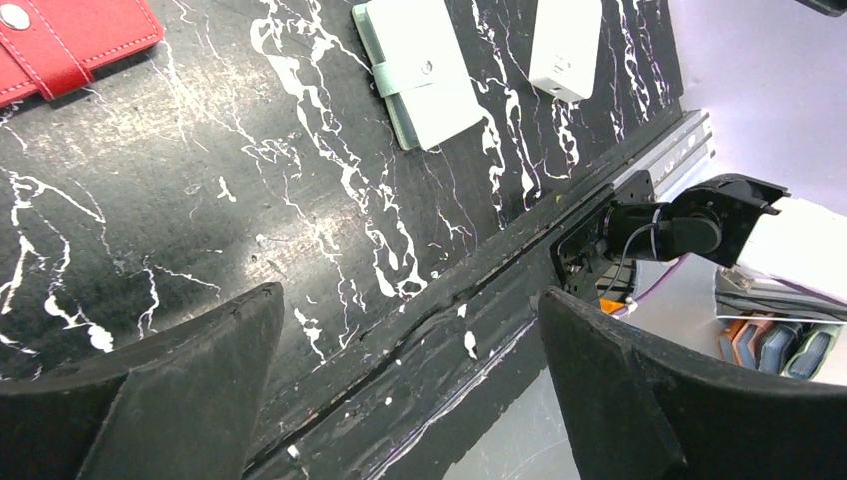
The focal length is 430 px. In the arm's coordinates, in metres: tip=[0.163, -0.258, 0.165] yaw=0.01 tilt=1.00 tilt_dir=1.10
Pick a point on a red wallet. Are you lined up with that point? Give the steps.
Red wallet: at (66, 37)
Spot straight below the gripper: (271, 264)
Error right in the picture ≈ -0.099 m
Error up in the picture ≈ 0.109 m
Picture right, in the arm's axes = (cos(yaw), sin(yaw)) = (cos(0.01), sin(0.01)) = (1.000, 0.010)
Picture up, in the arm's axes = (-sin(yaw), cos(yaw)) = (-0.010, 1.000)
Move = error right × picture right + error up × picture up = -0.099 × (1.000, 0.010) + 0.109 × (-0.010, 1.000) = (-0.100, 0.108) m
Goal = tip + move = (0.163, -0.258) + (-0.100, 0.108) = (0.063, -0.150) m
Distance to move = √((-0.100)² + 0.108²) = 0.147 m
Lined up (within 0.02 m)? 0.147 ≥ 0.02, so no
